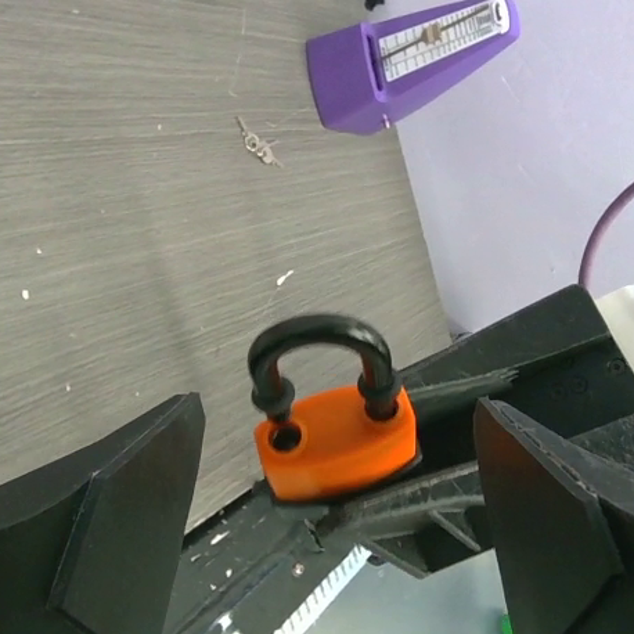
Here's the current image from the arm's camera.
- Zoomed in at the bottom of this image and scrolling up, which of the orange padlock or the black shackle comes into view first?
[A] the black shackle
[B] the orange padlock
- B
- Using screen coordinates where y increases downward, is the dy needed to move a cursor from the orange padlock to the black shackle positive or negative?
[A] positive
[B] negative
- B
